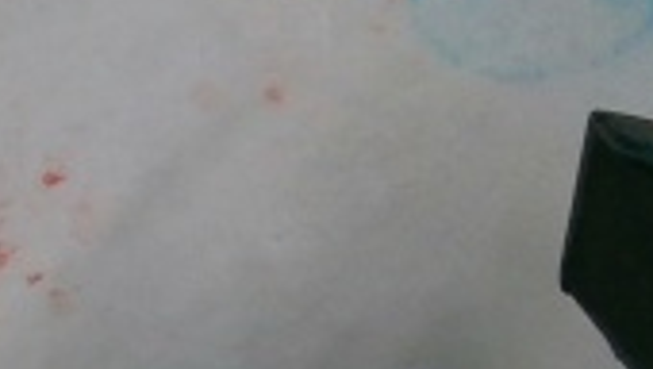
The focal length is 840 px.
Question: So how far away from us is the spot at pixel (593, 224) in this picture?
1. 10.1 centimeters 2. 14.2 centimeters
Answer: 1

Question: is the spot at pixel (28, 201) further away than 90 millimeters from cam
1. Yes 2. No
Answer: 1

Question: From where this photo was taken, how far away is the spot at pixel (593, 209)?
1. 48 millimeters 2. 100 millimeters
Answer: 2

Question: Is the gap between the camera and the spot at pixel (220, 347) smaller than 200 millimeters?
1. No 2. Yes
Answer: 2

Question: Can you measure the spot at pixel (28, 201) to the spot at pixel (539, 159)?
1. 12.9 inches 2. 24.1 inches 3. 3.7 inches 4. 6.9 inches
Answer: 3

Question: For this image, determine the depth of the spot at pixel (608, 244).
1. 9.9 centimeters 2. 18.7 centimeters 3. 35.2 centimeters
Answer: 1

